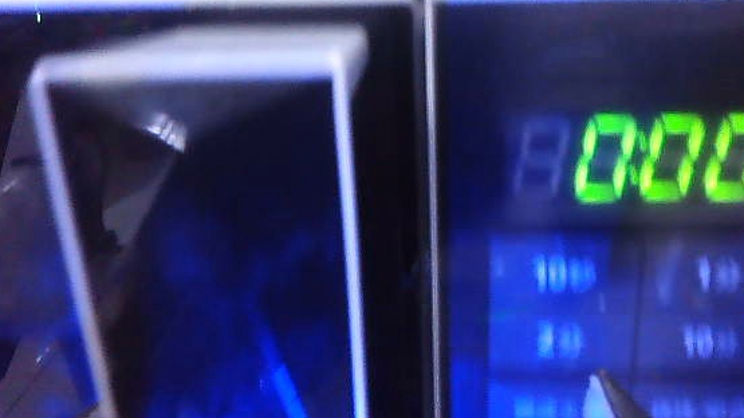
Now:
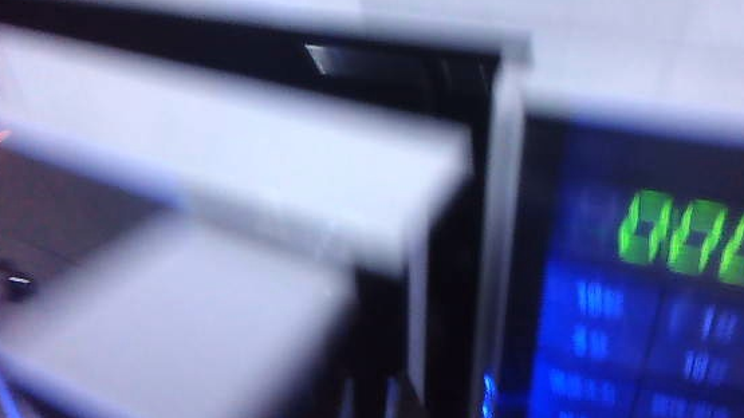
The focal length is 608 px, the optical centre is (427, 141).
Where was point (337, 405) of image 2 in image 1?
on the gripper
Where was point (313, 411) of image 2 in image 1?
on the gripper
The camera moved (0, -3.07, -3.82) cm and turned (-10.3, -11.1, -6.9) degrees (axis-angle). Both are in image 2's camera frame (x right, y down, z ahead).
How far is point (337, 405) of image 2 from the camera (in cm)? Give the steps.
In image 1: it moves with the camera, so can't triangulate
Depth ~ 8.6 cm
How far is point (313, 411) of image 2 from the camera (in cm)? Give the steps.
In image 1: it moves with the camera, so can't triangulate
Depth ~ 8.6 cm
